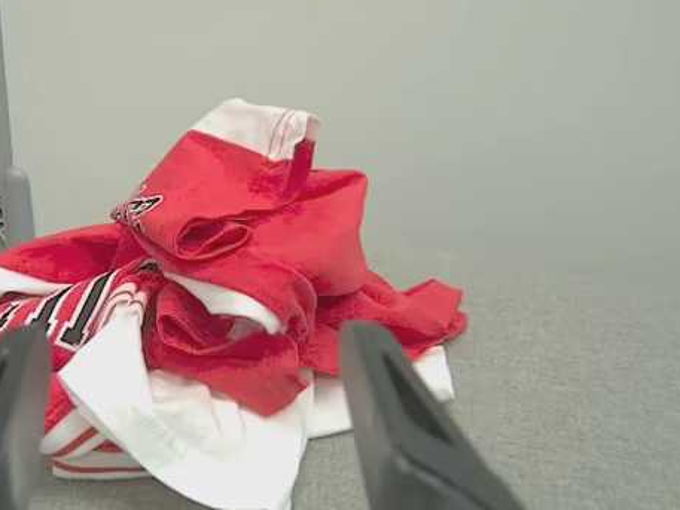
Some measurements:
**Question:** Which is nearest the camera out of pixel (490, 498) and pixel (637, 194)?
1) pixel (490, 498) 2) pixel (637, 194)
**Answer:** 1

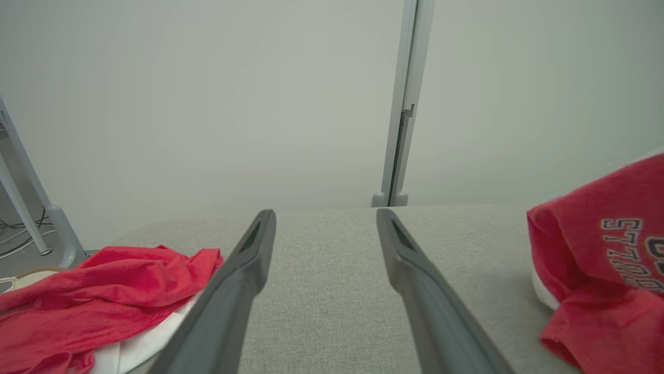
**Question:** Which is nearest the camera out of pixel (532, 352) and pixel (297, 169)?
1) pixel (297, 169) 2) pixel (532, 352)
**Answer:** 2

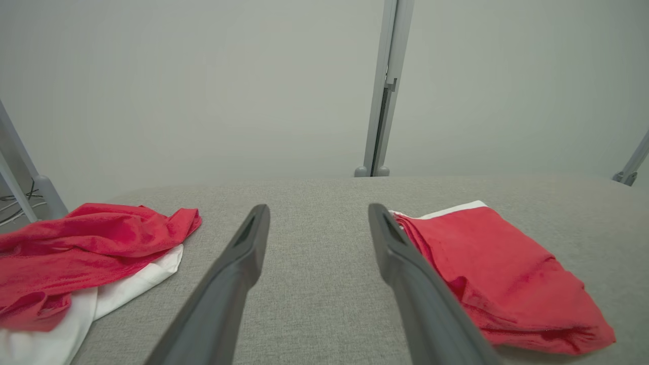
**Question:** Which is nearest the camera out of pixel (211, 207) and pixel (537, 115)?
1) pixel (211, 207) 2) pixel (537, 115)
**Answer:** 1

